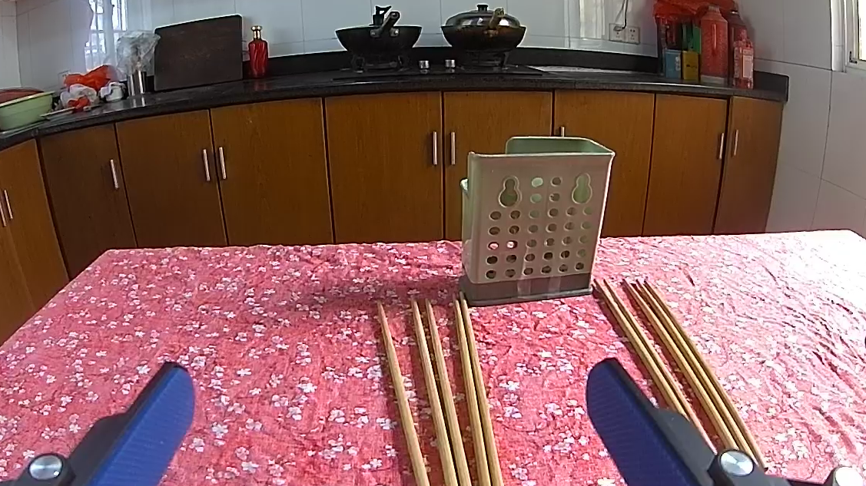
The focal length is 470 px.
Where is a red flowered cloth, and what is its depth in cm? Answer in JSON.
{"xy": [242, 348], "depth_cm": 37.7}
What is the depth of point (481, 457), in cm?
25.7
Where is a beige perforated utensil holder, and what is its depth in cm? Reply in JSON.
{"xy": [536, 223], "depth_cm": 40.6}
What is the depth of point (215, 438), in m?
0.28
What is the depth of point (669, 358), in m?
0.33
